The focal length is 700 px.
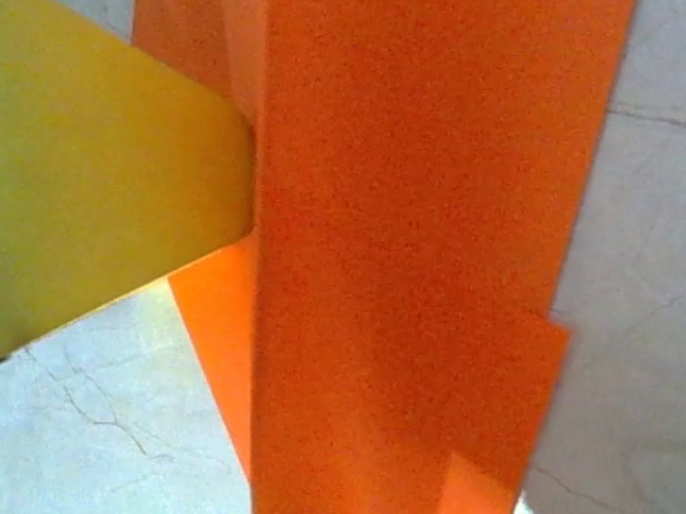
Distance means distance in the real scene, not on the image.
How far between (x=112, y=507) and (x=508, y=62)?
13.8 cm

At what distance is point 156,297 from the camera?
5.82 inches

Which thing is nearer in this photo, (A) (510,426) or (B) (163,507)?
(A) (510,426)

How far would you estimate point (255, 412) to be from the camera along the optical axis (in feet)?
0.404

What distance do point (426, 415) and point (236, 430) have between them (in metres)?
0.046

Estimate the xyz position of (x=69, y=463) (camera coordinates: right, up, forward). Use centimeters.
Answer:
(-7.2, -5.4, 17.6)

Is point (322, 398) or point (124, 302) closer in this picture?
point (322, 398)

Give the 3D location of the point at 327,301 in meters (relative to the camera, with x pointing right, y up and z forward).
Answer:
(-0.003, -0.007, 0.112)

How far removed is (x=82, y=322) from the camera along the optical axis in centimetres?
16.5

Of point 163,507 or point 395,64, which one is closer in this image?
point 395,64

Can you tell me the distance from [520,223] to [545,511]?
0.042 m

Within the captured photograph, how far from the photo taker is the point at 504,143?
0.315 feet

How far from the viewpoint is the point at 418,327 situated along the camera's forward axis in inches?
4.16

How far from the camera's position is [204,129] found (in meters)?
0.080

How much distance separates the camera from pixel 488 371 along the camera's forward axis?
102 mm

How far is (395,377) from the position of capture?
4.28 inches

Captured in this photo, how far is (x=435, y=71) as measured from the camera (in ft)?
0.324

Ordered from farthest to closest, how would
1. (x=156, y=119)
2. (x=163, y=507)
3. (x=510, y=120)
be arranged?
(x=163, y=507), (x=510, y=120), (x=156, y=119)

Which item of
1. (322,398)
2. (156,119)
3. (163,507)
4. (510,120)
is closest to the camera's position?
(156,119)

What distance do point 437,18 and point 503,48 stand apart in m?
0.010

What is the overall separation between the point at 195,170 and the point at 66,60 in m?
0.020

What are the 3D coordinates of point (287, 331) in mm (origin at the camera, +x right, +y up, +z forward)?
(-10, -13, 117)

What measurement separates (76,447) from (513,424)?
0.394 ft
